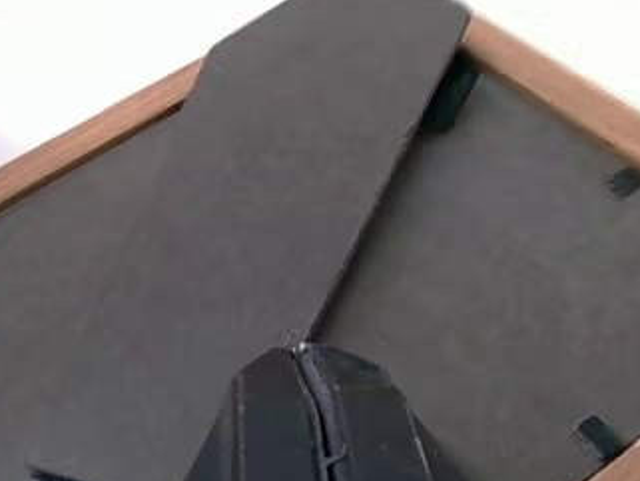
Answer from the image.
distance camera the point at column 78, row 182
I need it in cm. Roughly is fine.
approx. 15 cm
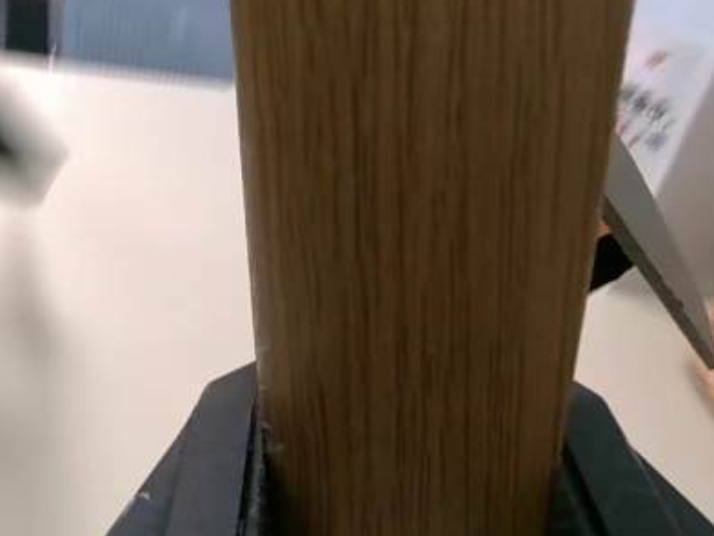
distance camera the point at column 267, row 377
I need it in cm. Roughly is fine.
approx. 7 cm
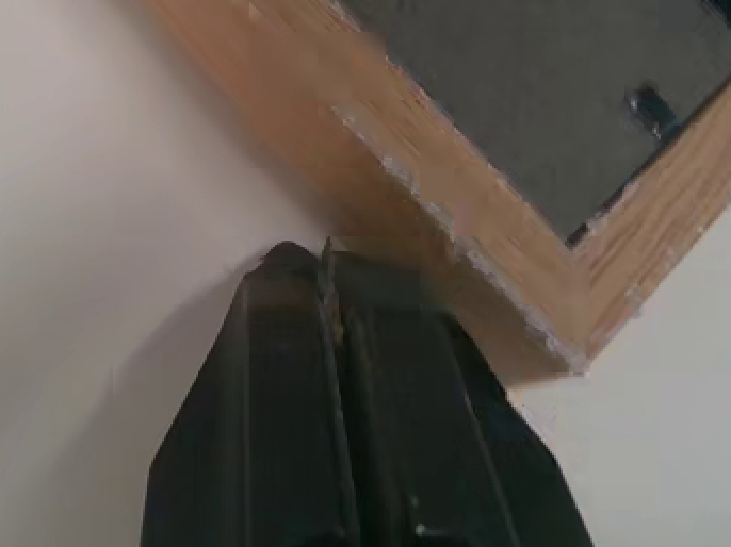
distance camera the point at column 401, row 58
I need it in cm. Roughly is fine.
approx. 9 cm
